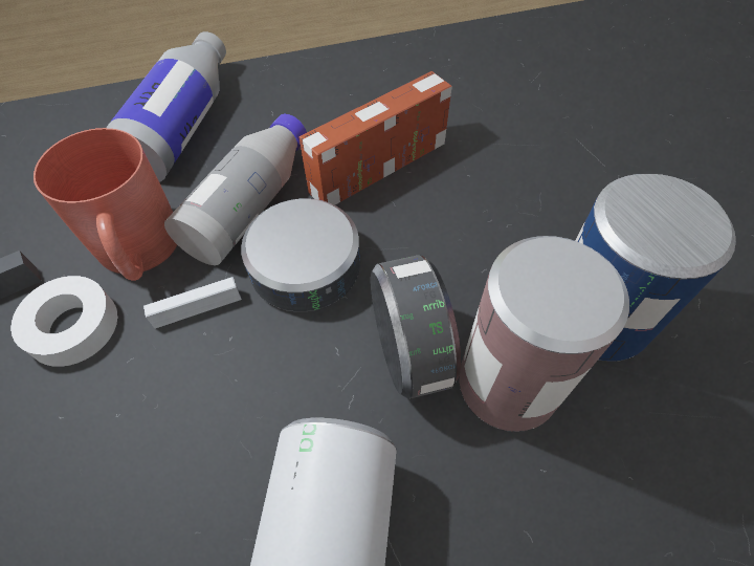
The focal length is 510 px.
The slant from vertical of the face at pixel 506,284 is 90°.
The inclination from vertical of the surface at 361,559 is 47°.
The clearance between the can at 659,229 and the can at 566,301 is 2 cm.
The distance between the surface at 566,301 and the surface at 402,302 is 9 cm.
